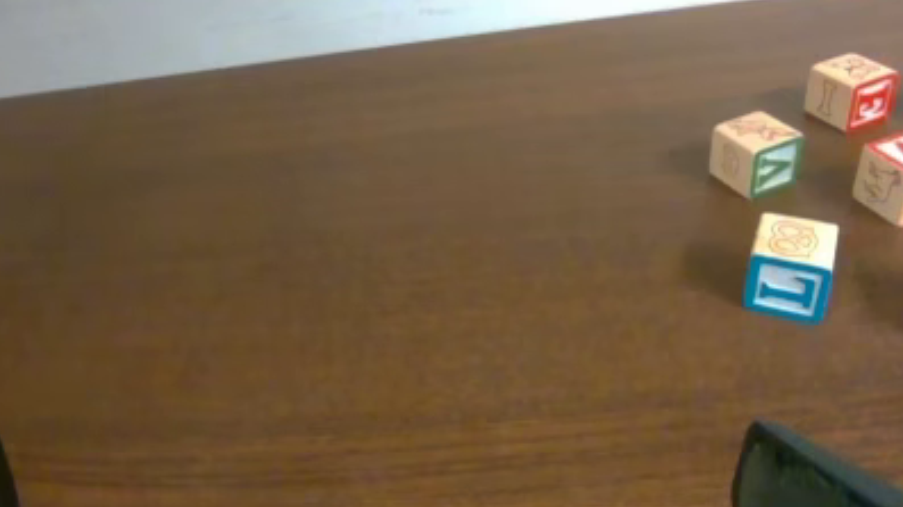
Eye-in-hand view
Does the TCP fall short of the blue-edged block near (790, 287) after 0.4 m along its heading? No
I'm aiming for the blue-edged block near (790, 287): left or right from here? In the photo, the blue-edged block near (790, 287) is found to the right of the gripper.
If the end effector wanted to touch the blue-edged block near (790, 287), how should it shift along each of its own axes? The fingertips will meet the blue-edged block near (790, 287) after a gripper-frame move of 0.170 m right, 0.090 m down and 0.187 m forward.
